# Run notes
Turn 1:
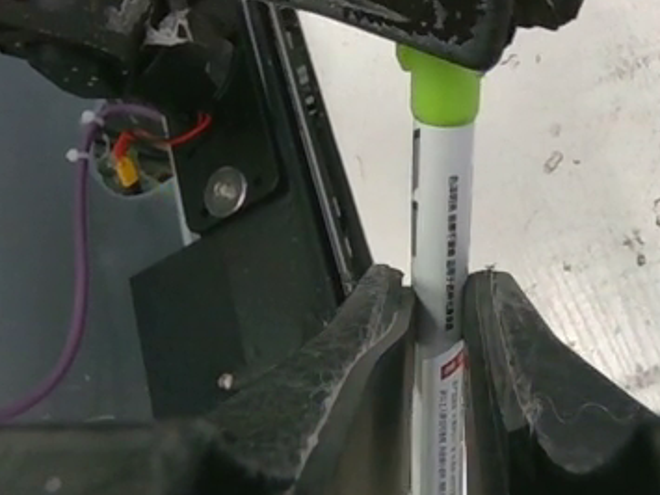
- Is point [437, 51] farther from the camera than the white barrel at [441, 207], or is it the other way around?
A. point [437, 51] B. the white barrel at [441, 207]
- B
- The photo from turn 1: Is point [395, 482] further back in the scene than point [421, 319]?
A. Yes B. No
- B
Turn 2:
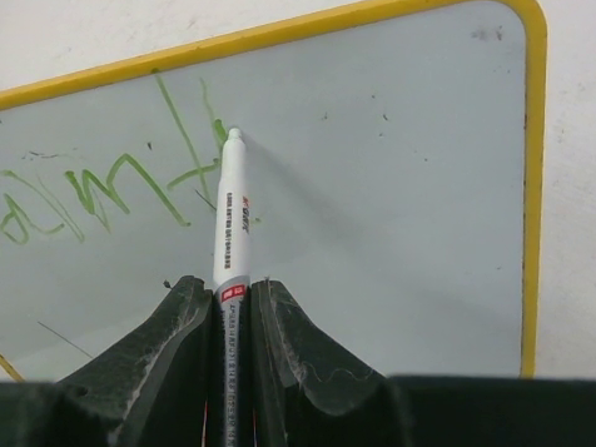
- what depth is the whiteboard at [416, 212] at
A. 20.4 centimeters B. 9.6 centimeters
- A
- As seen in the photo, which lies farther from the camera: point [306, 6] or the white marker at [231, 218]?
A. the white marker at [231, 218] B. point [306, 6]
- B
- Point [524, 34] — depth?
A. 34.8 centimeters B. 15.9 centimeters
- B
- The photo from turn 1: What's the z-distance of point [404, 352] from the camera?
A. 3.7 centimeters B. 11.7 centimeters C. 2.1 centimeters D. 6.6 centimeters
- B
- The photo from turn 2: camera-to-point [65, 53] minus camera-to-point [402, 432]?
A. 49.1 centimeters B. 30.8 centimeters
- A
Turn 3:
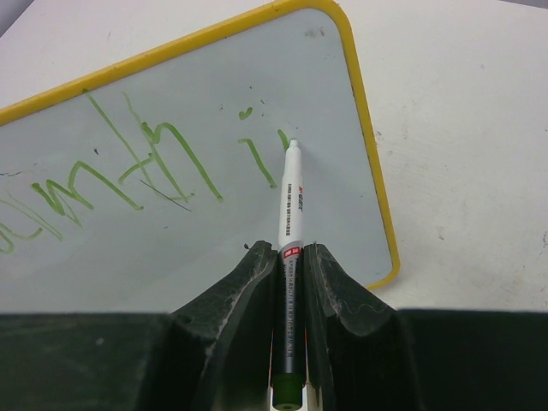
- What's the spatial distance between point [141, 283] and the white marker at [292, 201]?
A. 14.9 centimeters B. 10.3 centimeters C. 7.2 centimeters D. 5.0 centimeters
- A
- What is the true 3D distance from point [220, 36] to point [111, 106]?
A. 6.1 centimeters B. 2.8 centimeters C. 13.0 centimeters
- A
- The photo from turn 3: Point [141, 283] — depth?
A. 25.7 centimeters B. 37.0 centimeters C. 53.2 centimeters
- A
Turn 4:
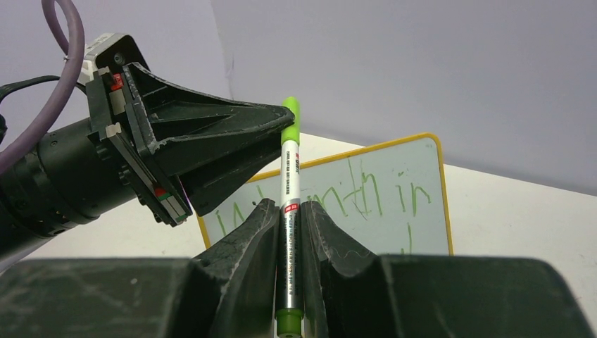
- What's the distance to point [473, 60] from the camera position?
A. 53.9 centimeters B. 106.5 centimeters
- A
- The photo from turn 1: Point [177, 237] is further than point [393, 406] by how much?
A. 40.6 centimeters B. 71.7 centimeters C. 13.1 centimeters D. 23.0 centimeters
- A
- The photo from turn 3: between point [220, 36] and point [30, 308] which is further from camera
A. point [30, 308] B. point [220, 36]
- A
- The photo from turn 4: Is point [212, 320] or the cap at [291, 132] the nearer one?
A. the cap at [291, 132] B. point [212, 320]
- B
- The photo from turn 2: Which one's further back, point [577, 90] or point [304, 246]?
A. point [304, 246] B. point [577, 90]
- B
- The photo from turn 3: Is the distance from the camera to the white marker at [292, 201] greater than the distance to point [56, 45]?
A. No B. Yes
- A
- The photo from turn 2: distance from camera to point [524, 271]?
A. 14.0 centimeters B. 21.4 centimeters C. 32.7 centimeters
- B
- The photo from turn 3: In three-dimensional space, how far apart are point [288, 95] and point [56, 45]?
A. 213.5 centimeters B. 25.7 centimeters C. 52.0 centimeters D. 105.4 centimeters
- C
